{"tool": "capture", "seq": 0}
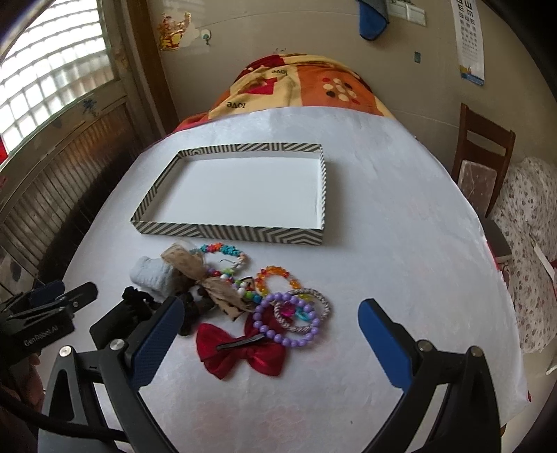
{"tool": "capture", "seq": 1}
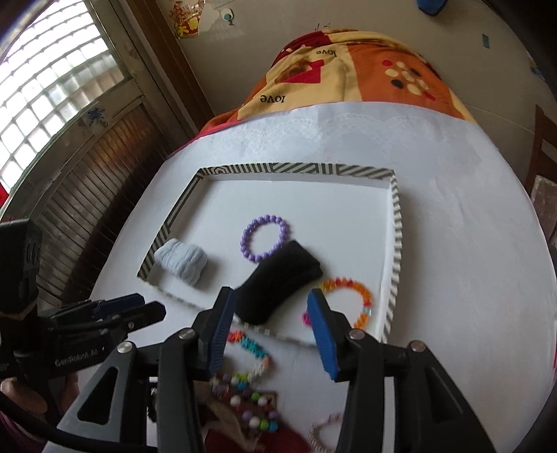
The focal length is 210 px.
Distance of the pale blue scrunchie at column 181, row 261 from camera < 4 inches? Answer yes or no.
No.
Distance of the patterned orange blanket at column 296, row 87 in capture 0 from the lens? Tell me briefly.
About 20.5 inches.
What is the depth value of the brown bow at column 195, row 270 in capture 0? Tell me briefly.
Maybe 9.1 inches.
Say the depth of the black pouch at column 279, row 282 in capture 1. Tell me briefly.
About 8.5 inches from the camera.
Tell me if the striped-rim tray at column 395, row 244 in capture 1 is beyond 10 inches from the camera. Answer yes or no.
No.
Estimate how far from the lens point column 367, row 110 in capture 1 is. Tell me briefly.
About 11.6 inches.
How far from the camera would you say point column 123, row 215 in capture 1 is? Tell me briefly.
20.6 inches, roughly.
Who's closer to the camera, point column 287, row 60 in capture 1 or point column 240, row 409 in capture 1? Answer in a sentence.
Point column 240, row 409 in capture 1 is nearer.
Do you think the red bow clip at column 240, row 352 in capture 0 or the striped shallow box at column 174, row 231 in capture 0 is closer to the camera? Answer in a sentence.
That's the red bow clip.
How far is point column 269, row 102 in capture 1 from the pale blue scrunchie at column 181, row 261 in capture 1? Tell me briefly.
14.5 inches
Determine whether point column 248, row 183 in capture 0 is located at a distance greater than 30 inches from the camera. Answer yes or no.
No.
